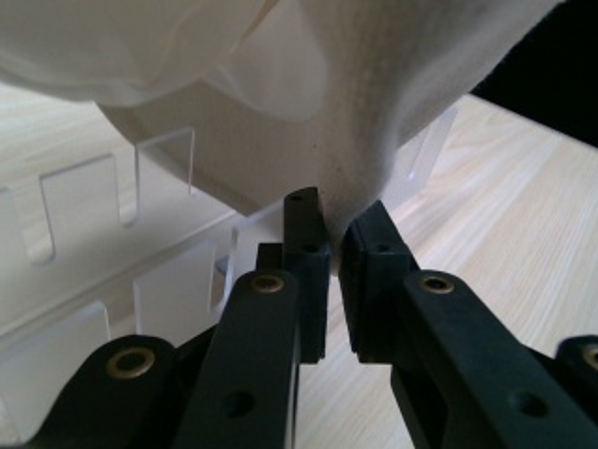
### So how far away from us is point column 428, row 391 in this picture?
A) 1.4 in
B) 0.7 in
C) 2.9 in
C

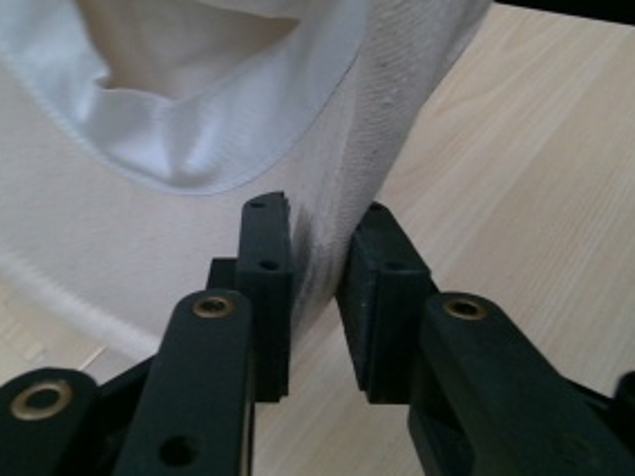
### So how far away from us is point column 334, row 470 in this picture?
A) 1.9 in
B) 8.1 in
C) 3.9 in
B

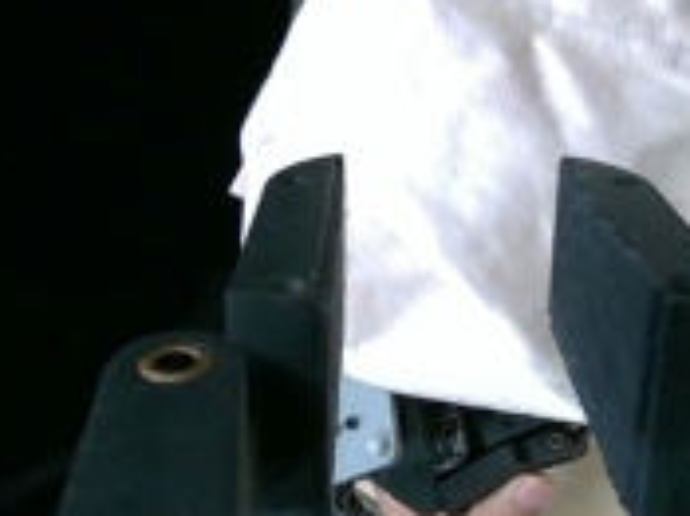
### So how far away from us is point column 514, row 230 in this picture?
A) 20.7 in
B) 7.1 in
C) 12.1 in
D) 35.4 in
B

